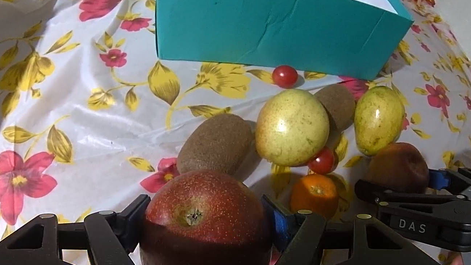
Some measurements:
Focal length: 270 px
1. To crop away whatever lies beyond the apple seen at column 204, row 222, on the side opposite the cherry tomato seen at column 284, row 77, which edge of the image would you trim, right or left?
Left
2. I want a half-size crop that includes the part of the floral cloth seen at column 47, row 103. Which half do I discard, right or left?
Right
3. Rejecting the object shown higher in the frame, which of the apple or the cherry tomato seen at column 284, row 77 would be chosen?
The apple
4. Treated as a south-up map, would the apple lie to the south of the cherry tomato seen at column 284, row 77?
No
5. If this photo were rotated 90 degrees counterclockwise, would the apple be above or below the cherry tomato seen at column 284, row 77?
Below
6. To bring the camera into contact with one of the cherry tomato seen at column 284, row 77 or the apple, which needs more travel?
The cherry tomato
